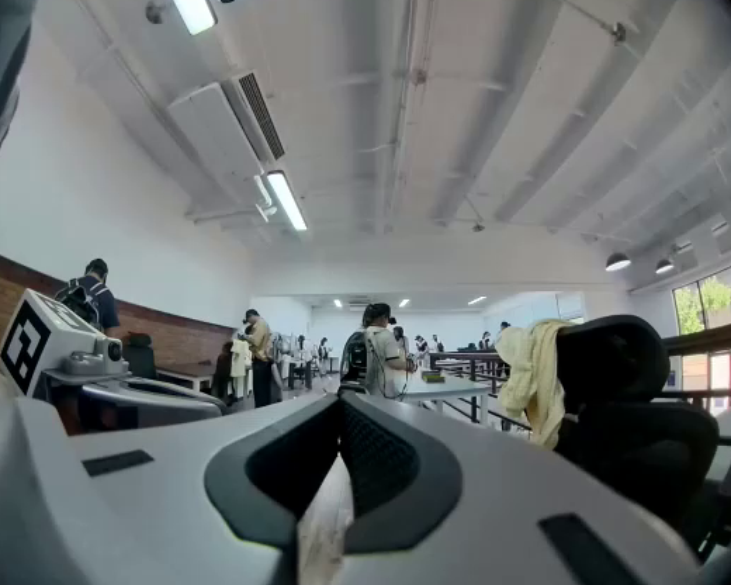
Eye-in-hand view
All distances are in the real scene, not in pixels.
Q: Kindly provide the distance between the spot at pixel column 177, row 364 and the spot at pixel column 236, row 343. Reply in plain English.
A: That's roughly 3.4 feet.
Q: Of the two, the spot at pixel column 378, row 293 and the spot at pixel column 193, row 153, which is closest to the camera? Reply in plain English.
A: The spot at pixel column 193, row 153, it seems.
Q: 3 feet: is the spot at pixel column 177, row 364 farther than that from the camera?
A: yes
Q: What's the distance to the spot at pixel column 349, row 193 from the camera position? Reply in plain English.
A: Depth: 10.8 feet.
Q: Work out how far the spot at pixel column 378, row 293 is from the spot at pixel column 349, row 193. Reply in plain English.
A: approx 6.6 feet
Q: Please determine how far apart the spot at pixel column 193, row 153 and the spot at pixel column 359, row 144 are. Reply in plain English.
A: About 6.8 feet apart.
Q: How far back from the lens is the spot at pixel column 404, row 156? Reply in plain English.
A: Approximately 8.3 feet.
